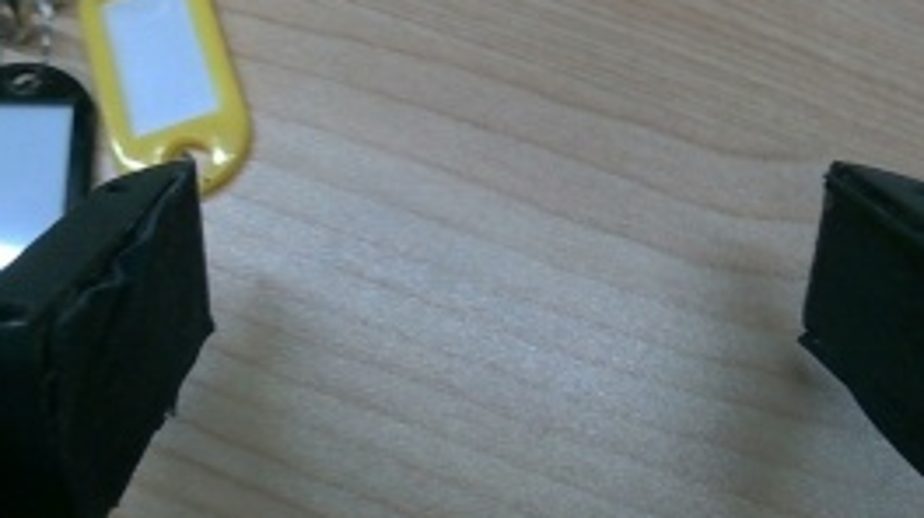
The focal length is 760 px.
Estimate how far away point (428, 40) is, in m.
0.129
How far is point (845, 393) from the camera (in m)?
0.104
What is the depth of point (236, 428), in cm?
10.3
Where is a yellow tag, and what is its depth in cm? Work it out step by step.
Pixel: (169, 99)
Endpoints: (99, 97), (225, 55)
Size in pixels = sqrt((225 - 99)^2 + (97 - 55)^2) = 133 px
Physical size: about 2.1 cm
Depth = focal length * physical size / size in pixels = 760 * 2.1 / 133 = 12.0 cm
